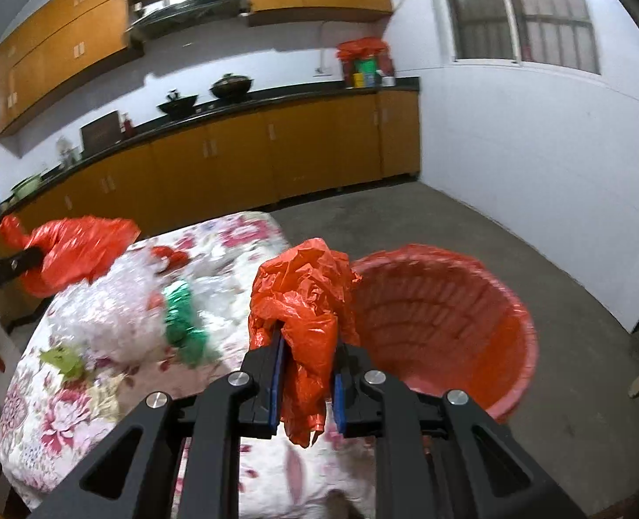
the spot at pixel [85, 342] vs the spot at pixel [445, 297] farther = spot at pixel [445, 297]
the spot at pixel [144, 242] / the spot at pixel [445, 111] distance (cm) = 189.2
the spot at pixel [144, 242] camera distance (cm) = 54.8
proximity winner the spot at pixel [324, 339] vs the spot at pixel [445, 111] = spot at pixel [324, 339]
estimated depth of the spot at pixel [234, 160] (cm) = 160.4
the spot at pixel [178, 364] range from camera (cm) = 26.7
